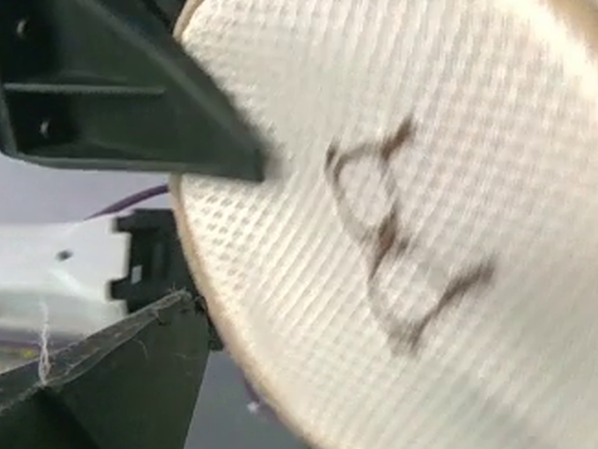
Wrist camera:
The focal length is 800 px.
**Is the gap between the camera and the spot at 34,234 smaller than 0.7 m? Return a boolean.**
True

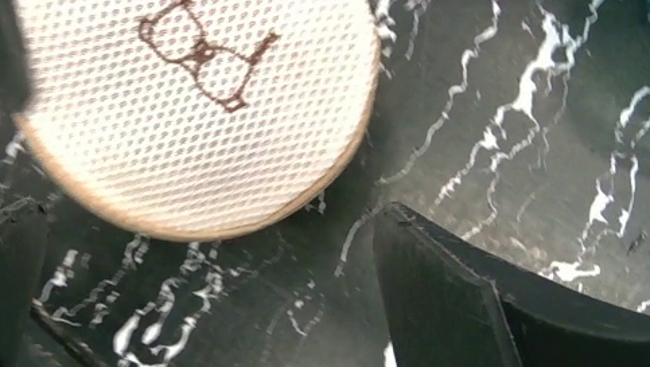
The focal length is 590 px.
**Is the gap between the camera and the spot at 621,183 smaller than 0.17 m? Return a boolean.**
False

